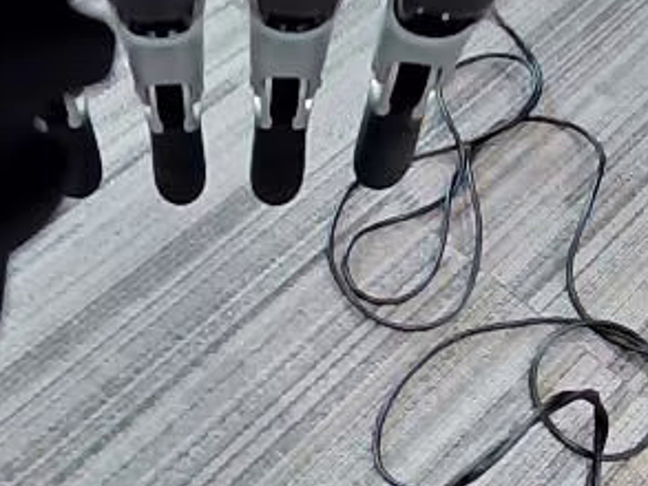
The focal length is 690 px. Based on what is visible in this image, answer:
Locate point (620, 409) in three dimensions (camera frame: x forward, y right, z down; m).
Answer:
(0.619, 0.258, 0.148)

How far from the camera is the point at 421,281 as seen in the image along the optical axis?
67.1 cm

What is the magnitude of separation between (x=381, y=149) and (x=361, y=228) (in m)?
0.536

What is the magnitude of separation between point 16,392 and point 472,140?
52.2 cm

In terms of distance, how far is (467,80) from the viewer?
2.685 ft

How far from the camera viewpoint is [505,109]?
31.50 inches

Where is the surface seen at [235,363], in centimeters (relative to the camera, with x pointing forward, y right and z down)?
(60.2, -7.9, 10.7)

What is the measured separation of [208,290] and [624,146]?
0.468m

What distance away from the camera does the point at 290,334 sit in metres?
0.625

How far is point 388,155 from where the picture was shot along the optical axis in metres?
0.166

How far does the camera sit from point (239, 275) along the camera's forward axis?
0.652 m

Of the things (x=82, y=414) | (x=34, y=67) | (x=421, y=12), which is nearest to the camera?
(x=34, y=67)

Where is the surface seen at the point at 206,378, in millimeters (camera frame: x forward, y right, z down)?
(591, -103, 119)

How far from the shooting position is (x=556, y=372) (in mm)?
634

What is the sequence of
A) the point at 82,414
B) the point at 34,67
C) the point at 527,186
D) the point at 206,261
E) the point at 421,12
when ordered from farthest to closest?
the point at 527,186 > the point at 206,261 > the point at 82,414 > the point at 421,12 > the point at 34,67

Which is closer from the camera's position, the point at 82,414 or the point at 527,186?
the point at 82,414

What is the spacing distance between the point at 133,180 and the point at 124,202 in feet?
0.095

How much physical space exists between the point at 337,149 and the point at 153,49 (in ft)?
1.934

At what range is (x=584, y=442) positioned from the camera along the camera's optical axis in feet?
1.971

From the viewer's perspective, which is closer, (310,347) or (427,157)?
(310,347)

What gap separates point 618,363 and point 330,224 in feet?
0.963

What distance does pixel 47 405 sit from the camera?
55.9 centimetres

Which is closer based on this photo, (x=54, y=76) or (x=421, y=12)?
(x=54, y=76)
